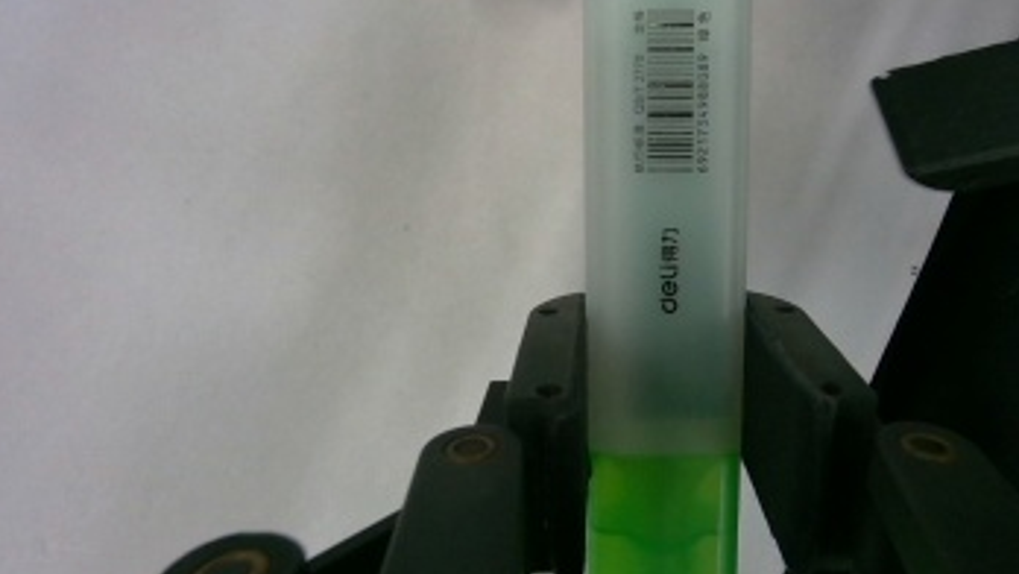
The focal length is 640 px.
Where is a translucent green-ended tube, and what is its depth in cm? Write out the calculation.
Position in the image: (666, 45)
Edges: (590, 301), (742, 301)
Span in pixels = 742 - 590 = 152 px
Actual span ~ 2.0 cm
Distance from the camera = focal length * actual span / span in pixels = 640 * 2.0 / 152 = 8.4 cm
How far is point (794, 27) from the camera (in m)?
0.177
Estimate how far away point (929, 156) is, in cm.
10.4
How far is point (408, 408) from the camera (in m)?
0.167
